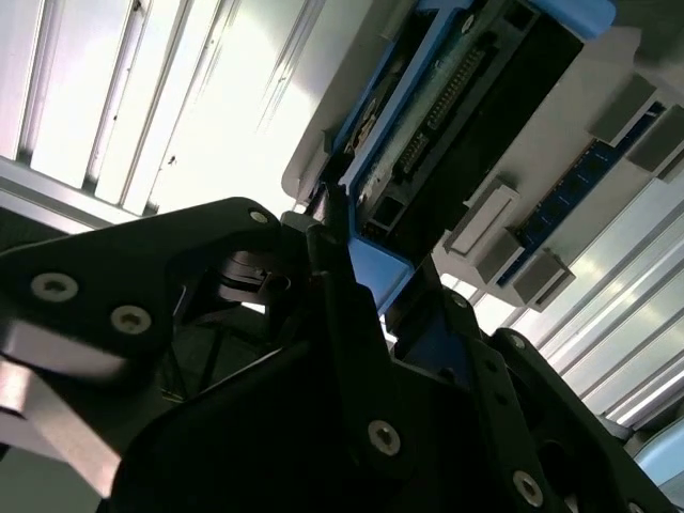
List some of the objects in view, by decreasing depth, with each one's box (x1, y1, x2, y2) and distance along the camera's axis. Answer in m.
1. light blue plastic part: [340, 9, 458, 199]; 0.123 m
2. light blue plastic part: [348, 236, 415, 315]; 0.123 m

